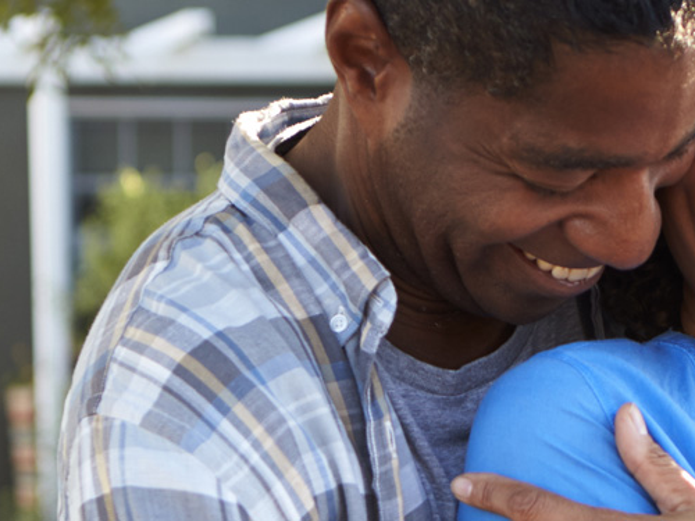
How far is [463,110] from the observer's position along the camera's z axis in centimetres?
156

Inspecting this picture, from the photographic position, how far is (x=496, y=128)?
5.07ft

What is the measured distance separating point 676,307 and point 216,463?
55 centimetres

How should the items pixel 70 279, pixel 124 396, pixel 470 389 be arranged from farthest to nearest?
pixel 70 279 > pixel 470 389 > pixel 124 396

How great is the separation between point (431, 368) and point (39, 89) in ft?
21.9

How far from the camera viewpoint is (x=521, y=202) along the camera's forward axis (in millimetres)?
1588

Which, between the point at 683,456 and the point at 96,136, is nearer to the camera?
the point at 683,456

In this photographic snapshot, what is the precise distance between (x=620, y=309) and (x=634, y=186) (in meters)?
0.35

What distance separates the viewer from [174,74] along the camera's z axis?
8.54 metres

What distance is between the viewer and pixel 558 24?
145cm

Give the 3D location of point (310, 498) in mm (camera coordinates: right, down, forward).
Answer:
(-27, 178, 1545)

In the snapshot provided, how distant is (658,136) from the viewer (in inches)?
59.4

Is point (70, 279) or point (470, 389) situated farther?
point (70, 279)

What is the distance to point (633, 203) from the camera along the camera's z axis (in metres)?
1.56

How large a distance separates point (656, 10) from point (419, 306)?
0.43m

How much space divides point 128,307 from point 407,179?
0.24 metres

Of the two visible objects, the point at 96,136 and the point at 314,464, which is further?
the point at 96,136

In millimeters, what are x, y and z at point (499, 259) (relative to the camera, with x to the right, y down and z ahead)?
(122, -1, 1651)

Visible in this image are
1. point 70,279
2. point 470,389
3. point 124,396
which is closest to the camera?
point 124,396

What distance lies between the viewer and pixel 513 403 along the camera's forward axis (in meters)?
1.64

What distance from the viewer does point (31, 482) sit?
807 cm

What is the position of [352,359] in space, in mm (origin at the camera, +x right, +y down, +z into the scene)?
(4, 79, 1649)

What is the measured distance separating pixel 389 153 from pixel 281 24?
24.5 ft
